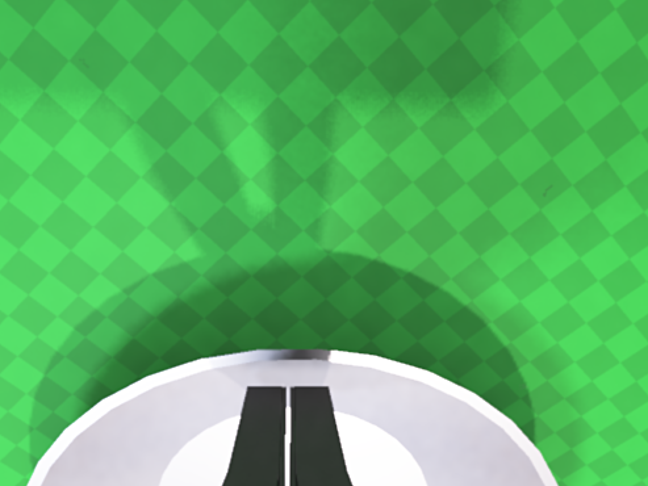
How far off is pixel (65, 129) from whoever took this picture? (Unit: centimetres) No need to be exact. Its depth is about 12 cm.
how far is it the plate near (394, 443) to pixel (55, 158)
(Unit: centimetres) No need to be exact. 13 cm
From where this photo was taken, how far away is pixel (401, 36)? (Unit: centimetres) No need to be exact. 12 cm, roughly.
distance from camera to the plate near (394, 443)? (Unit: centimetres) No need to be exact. Maybe 16 cm.
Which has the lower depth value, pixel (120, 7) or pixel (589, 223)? Pixel (120, 7) is closer.
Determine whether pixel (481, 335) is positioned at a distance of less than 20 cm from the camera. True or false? True
